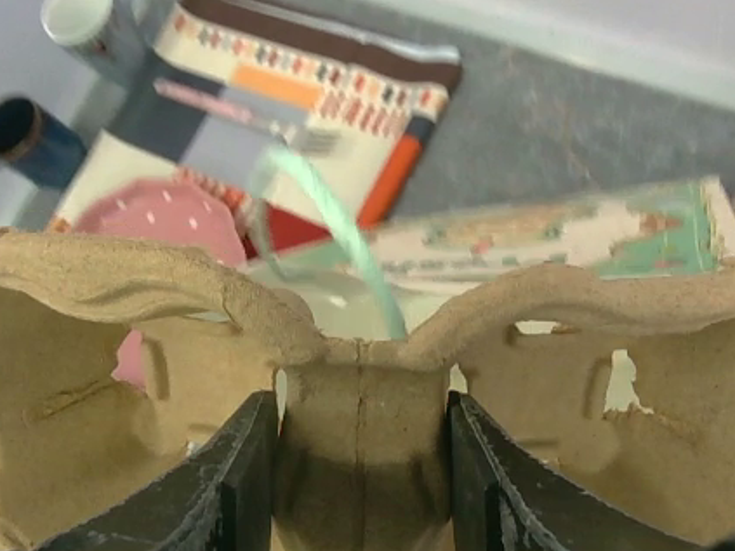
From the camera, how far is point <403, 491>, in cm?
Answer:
13.2 centimetres, roughly.
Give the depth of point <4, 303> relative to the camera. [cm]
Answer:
Point <4, 303> sits about 15.4 centimetres away.
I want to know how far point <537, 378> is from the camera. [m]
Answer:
I'd say 0.158 metres.
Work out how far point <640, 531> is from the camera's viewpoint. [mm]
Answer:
74 millimetres, roughly.
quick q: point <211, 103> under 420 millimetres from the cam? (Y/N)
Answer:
N
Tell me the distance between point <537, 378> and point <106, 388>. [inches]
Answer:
Roughly 4.6 inches.
